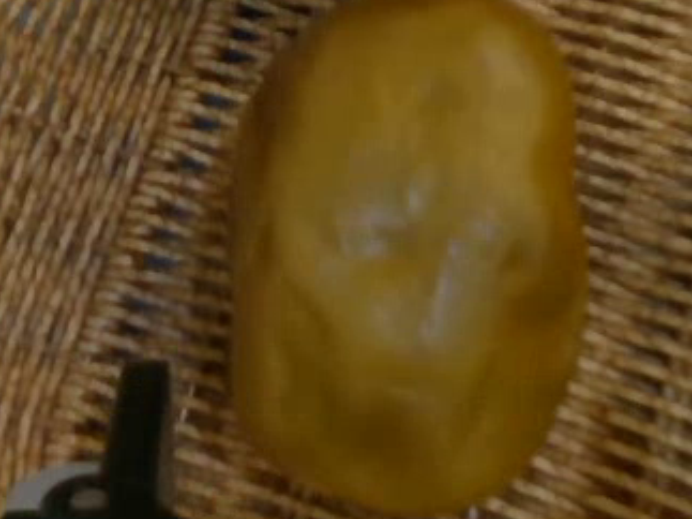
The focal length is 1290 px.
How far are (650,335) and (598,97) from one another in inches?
1.93

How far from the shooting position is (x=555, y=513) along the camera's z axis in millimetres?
247

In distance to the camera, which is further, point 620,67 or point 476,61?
point 620,67

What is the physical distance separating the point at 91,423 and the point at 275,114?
0.08m

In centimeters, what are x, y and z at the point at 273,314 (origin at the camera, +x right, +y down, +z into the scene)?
(-1.2, 0.9, 21.3)

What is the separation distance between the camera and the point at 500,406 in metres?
0.21

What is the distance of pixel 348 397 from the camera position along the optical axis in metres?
0.21

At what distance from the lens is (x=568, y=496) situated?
0.814 ft

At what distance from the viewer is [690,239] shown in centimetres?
25.9

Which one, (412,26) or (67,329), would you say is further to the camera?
(67,329)

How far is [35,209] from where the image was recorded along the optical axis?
0.842 feet

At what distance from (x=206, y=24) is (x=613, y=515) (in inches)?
5.01

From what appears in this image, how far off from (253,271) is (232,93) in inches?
2.60

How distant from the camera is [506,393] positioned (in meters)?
0.21

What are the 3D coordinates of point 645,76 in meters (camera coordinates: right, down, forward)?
(0.060, -0.037, 0.266)

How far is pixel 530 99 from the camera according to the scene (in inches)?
8.34
